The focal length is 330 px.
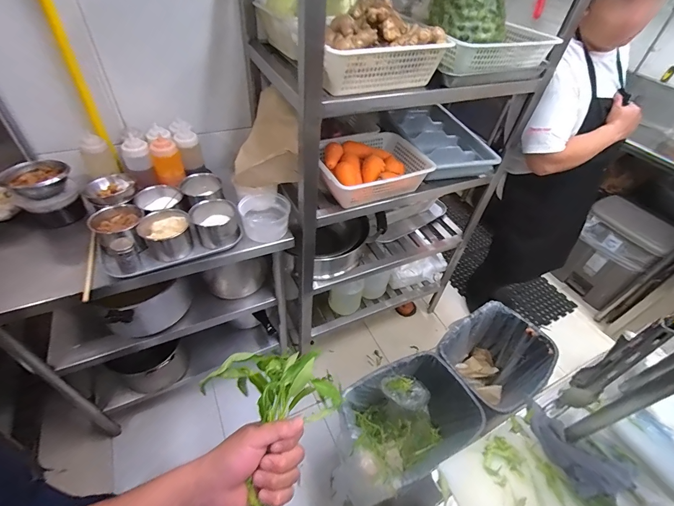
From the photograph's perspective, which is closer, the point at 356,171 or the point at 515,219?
the point at 356,171

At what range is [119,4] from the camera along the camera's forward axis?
2.870ft

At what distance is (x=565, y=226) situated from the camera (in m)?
1.273

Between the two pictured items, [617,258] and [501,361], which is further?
[617,258]

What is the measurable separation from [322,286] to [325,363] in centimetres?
51.9

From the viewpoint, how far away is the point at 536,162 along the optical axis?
43.54 inches

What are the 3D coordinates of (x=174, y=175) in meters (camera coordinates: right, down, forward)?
(-0.472, -0.225, 0.950)

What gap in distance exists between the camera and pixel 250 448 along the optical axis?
0.370m

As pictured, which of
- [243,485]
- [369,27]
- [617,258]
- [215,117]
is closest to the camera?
[243,485]

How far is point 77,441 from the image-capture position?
1.160 metres

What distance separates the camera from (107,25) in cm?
88.9

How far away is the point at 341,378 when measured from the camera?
1.493 metres

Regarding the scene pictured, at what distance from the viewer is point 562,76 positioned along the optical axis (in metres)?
0.954

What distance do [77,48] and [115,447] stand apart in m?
1.348

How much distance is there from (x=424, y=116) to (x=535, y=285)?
4.374 ft

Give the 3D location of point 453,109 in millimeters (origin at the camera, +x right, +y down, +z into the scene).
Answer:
(774, -952, 2167)

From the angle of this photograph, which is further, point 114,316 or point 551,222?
point 551,222

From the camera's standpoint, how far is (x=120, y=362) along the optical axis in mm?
1055

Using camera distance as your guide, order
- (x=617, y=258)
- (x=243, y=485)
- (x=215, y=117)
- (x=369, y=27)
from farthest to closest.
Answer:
(x=617, y=258), (x=215, y=117), (x=369, y=27), (x=243, y=485)

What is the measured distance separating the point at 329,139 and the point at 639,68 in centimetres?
203.2

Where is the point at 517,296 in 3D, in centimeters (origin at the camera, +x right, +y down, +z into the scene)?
(106.7, 26.0, 193.7)

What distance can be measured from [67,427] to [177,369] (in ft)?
1.301

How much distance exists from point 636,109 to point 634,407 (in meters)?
1.022
